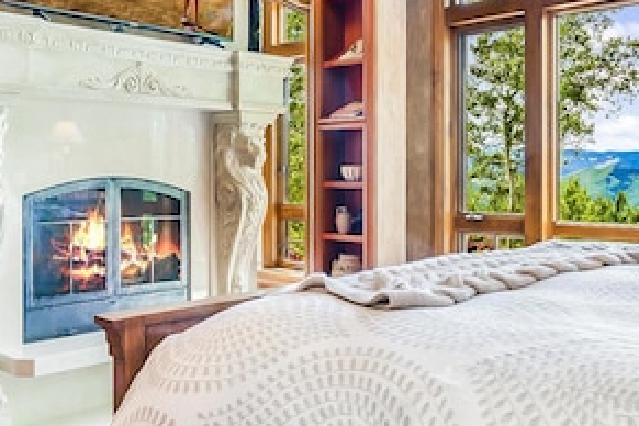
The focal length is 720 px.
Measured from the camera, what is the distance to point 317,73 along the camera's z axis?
4925 millimetres

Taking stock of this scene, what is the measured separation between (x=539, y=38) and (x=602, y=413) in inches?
145

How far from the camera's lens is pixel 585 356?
1043mm

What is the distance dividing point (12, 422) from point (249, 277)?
1278mm

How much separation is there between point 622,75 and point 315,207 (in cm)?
210

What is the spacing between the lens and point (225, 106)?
3.48 m

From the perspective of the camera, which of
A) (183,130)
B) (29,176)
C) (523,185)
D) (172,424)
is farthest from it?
(523,185)

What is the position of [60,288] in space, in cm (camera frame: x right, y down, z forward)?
(-110, 32, 306)

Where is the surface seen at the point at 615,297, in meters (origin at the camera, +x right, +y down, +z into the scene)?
(0.64, 0.18, 1.60)

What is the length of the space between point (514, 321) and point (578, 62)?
3.32 meters

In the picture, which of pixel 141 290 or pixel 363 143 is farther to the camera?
pixel 363 143

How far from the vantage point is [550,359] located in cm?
105

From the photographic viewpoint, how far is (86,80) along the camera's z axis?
116 inches

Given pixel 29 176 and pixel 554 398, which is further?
pixel 29 176

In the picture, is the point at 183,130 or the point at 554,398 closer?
the point at 554,398

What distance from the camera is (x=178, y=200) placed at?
350 centimetres

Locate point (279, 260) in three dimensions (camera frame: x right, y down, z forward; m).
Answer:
(-0.31, 0.36, 5.56)

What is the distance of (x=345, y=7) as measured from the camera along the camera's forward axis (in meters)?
4.99

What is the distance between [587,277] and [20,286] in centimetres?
218

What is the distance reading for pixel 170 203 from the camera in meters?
3.47

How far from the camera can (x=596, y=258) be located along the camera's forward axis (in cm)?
201

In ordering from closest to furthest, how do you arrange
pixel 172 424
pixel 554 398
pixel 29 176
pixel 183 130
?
pixel 554 398 → pixel 172 424 → pixel 29 176 → pixel 183 130

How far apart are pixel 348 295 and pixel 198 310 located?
0.39m
